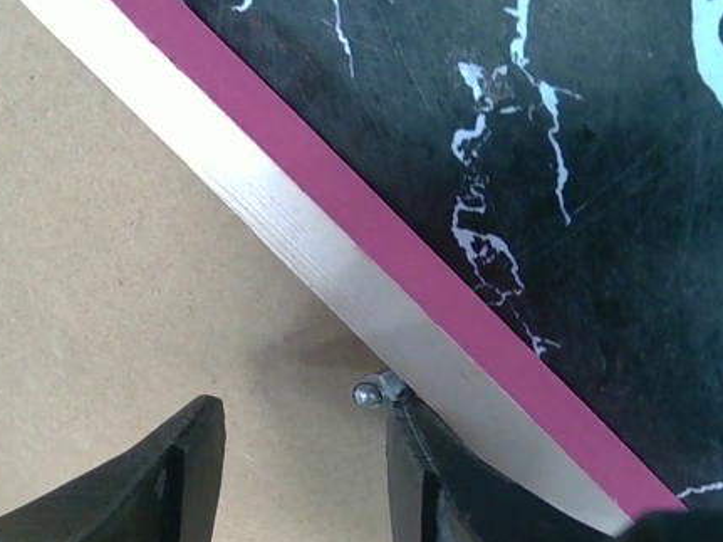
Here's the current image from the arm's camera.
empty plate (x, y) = Not found
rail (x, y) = (297, 202)
